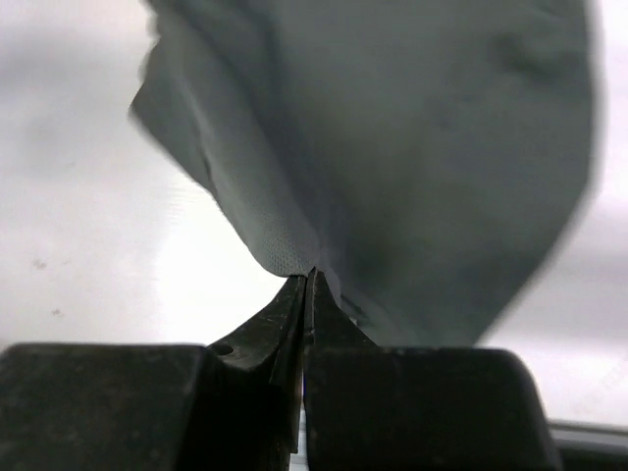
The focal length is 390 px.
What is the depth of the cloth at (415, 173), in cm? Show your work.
Physical size ≈ 29.3 cm
Edges: (187, 173), (588, 173)
Apparent size = 588 − 187 = 401 px
Depth = focal length × physical size ÷ apparent size = 390 × 29.3 ÷ 401 = 28.5 cm
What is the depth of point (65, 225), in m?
0.305
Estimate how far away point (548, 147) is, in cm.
27.0
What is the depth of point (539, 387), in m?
0.294
